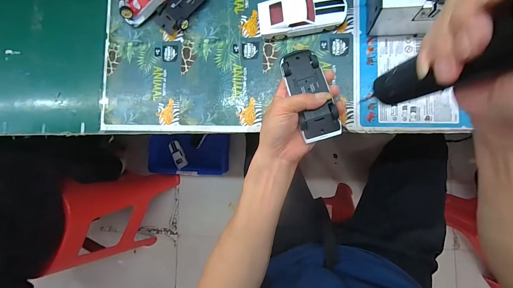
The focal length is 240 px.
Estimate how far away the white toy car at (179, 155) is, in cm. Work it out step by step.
Edge pixels: (172, 140), (182, 169)
Actual size ≈ 14.0 cm
Size in the image = √((182 - 172)² + (169 - 140)²) = 31 px
Depth = focal length · actual size / size in the image = 240 · 14.0 / 31 = 108.4 cm
